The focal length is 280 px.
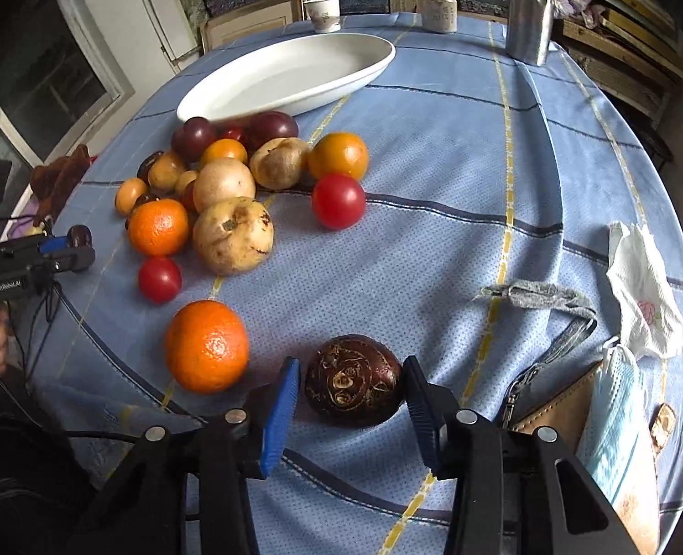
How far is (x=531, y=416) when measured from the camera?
0.088 metres

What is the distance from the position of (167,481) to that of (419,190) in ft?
0.621

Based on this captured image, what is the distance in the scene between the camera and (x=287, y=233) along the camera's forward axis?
17.2 centimetres

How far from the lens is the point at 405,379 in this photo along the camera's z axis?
106 millimetres

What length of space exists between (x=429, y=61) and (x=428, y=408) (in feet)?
1.258

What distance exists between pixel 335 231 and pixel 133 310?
16.3 cm

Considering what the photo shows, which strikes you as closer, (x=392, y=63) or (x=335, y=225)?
(x=335, y=225)

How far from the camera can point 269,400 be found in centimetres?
8.6

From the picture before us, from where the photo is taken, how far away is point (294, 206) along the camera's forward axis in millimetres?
182

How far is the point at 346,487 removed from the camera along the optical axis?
0.098m

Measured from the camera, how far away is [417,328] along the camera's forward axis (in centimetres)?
13.0

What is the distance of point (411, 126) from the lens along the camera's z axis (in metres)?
0.203

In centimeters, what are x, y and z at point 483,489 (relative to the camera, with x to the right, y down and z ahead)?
(3.2, 4.7, 4.4)

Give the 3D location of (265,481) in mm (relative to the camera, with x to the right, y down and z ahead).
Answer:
(-38, 96, 105)

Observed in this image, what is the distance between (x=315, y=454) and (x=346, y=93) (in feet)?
0.877

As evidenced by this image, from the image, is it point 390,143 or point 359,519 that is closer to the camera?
point 359,519

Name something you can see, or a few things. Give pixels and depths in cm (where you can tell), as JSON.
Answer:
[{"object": "metal bottle", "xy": [528, 22]}, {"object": "face mask", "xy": [611, 419]}, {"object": "crumpled tissue", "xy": [643, 295]}, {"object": "grey strap", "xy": [533, 295], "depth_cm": 11.1}, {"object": "paper cup", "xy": [323, 11]}, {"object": "can", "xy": [439, 11]}]

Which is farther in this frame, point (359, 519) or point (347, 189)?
point (347, 189)
